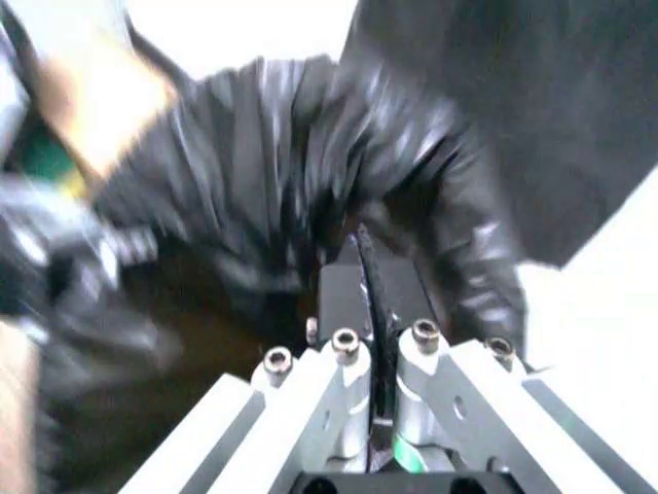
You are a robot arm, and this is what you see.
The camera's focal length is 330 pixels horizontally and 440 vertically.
Not the pixel distance, the real one: how far is the spot at pixel column 438, row 82 from the spot at pixel column 643, row 362, in cm? Reply in plain English. -> Straight-line distance, the spot at pixel column 438, row 82 to the spot at pixel column 643, row 362: 26.7 cm.
The spot at pixel column 643, row 362 — depth, in cm? Reply in plain English. -> The picture puts the spot at pixel column 643, row 362 at a depth of 29.6 cm.
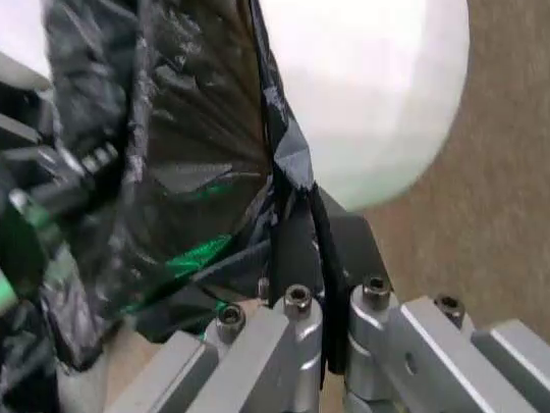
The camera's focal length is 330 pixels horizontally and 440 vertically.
Not the pixel distance, the real one: how far is the spot at pixel column 13, row 291 from the spot at pixel column 92, row 39, in cm? Reply in plain English. -> Straight-line distance, the spot at pixel column 13, row 291 to the spot at pixel column 92, row 39: 14.9 cm.
The spot at pixel column 108, row 43 — depth, in cm? Reply in plain English. -> The picture puts the spot at pixel column 108, row 43 at a depth of 25.8 cm.
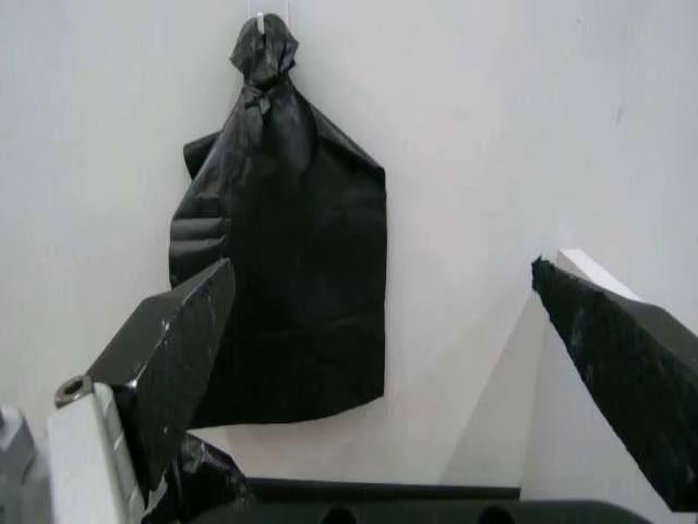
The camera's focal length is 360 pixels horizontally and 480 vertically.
Not the pixel distance, the real one: how far is the spot at pixel column 604, row 489 from the spot at pixel column 556, row 356, in cm? Reply in plain English. -> Straight-line distance, the spot at pixel column 604, row 489 to the spot at pixel column 556, row 356: 12.0 cm.
The spot at pixel column 226, row 356 — depth, in cm? Reply in plain English. -> The picture puts the spot at pixel column 226, row 356 at a depth of 47.1 cm.
